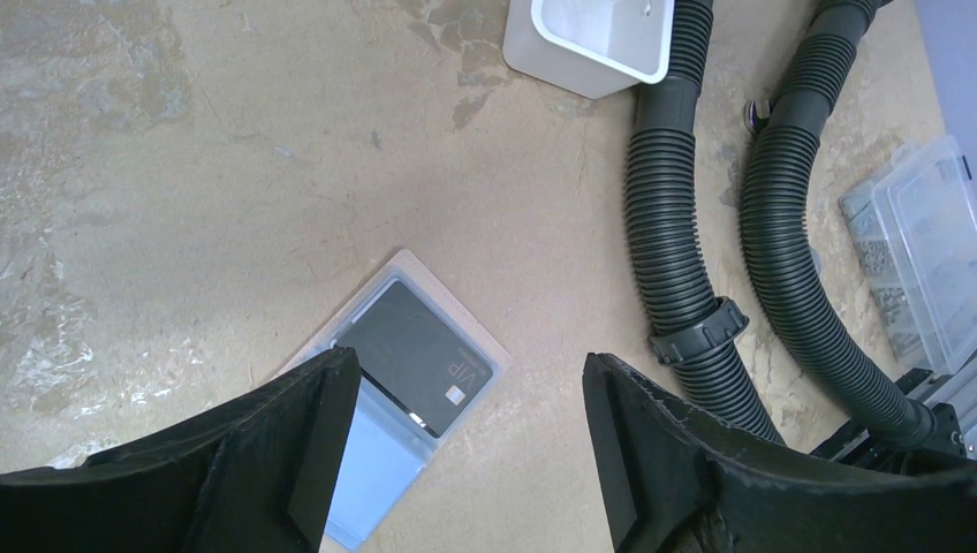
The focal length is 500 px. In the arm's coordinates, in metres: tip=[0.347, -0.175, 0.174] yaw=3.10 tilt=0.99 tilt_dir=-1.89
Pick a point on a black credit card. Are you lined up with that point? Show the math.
Black credit card: at (422, 365)
Going straight down, the gripper lands at: (381, 342)
Error right in the image ≈ 0.025 m
Error up in the image ≈ -0.014 m
Image right, in the arm's axes = (cos(yaw), sin(yaw)) = (cos(3.10), sin(3.10)) = (-0.999, 0.042)
Image up, in the arm's axes = (-sin(yaw), cos(yaw)) = (-0.042, -0.999)
Move = error right · image right + error up · image up = 0.025 · (-0.999, 0.042) + (-0.014) · (-0.042, -0.999) = (-0.024, 0.015) m
New position = tip + move = (0.347, -0.175) + (-0.024, 0.015) = (0.323, -0.160) m
Distance to move = √((-0.024)² + 0.015²) = 0.028 m
Lined up (within 0.02 m)? 0.028 ≥ 0.02, so no
